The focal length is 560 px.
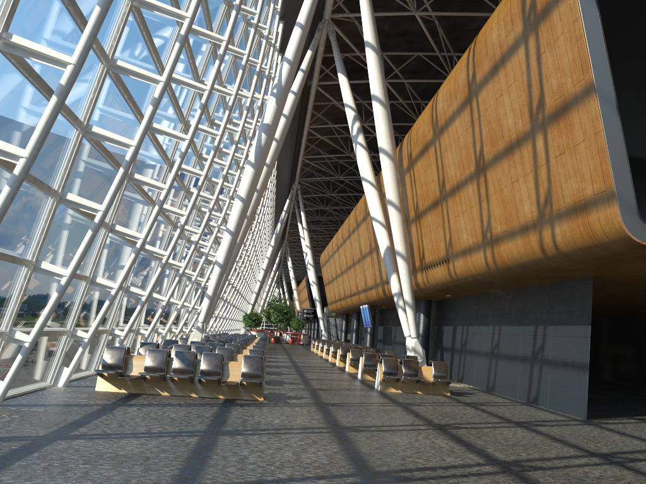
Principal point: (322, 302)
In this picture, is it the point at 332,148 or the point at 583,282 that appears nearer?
the point at 583,282

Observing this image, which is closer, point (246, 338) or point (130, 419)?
point (130, 419)

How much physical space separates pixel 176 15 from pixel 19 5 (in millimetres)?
3112

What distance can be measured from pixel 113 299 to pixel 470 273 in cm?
868

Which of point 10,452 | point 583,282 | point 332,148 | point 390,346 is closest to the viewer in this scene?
point 10,452

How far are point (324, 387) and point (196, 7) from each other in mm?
9189

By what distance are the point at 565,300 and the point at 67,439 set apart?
10835 mm

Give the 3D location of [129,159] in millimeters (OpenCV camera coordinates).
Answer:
(-2987, -2205, 8591)

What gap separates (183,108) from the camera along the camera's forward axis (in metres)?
13.7

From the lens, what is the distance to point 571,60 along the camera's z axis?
8.55 m

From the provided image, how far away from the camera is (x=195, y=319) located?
24.5 m

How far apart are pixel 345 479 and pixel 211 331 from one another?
3053 centimetres

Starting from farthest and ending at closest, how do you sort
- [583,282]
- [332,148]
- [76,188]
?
[332,148], [583,282], [76,188]

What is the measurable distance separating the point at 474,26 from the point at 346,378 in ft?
69.7

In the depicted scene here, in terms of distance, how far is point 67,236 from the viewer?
9.50m

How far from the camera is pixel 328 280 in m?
44.7

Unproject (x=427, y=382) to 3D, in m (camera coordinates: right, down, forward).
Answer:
(2.71, 2.07, 14.41)

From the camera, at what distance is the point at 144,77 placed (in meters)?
8.72

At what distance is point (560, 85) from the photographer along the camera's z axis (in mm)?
8932

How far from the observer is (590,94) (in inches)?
324

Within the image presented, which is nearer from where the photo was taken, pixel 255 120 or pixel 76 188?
pixel 76 188

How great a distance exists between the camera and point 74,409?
28.0 ft

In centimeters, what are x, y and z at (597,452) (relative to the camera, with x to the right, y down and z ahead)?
(395, 217, 801)
